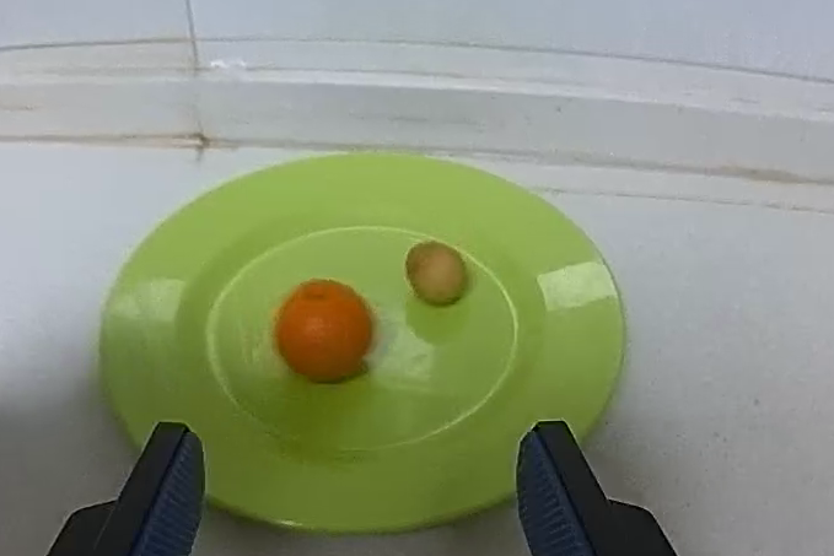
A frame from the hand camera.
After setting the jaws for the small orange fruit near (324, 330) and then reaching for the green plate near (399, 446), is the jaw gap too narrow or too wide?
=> too narrow
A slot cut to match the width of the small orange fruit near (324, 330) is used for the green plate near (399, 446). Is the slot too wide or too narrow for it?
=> too narrow
